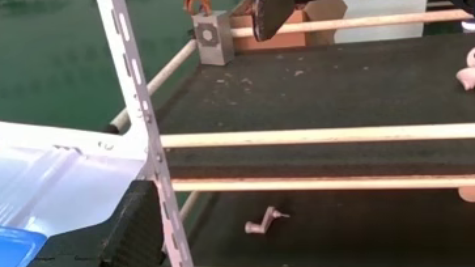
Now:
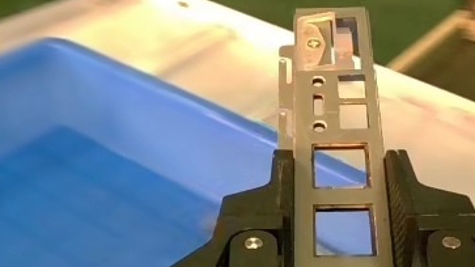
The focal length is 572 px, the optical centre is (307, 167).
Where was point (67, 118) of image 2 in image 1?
out of view
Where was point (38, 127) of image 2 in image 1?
out of view
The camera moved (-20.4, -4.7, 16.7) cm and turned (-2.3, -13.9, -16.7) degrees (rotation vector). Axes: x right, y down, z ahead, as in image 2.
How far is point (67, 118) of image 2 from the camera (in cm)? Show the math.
Match in image 1: out of view, so can't triangulate
Depth by eye ≈ 44.5 cm
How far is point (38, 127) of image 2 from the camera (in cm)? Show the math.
Match in image 1: out of view, so can't triangulate
Depth by eye ≈ 43.2 cm
